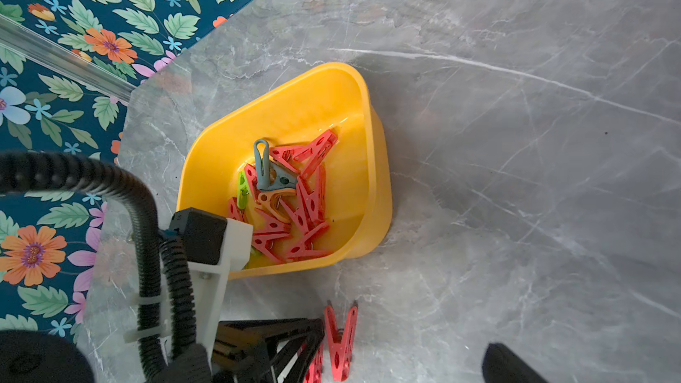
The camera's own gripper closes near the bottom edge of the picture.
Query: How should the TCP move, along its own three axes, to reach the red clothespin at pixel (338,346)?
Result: 0.1 cm left, 12.4 cm down, 10.0 cm forward.
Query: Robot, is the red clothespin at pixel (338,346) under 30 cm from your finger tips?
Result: Yes.
